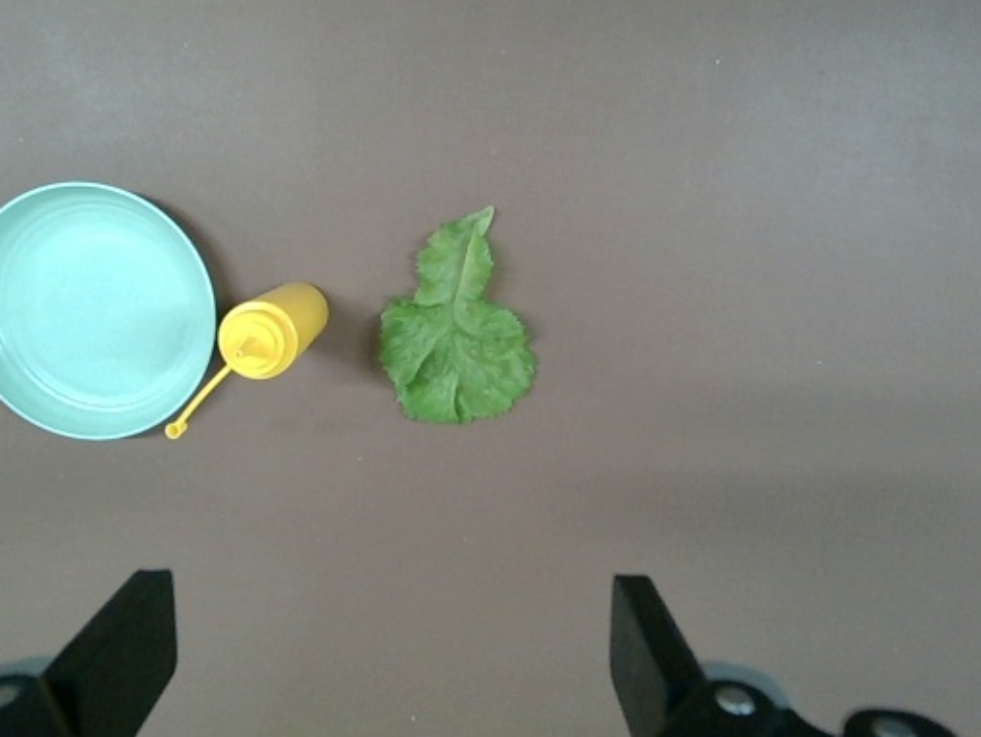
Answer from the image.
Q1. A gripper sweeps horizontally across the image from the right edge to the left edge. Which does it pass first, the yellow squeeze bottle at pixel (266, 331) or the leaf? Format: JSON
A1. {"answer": "the leaf"}

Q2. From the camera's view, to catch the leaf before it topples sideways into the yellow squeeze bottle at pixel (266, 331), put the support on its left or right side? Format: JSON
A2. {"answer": "left"}

